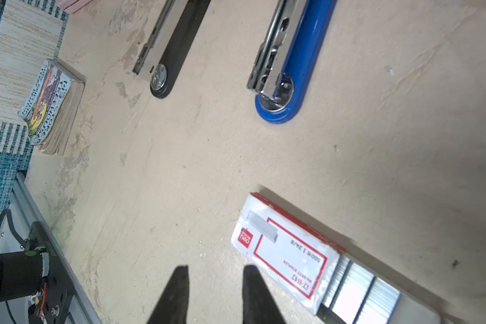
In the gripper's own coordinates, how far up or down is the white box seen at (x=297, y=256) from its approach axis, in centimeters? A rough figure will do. 5 down
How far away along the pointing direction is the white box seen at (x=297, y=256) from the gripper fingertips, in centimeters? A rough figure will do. 5
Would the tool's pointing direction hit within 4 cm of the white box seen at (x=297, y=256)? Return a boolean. False
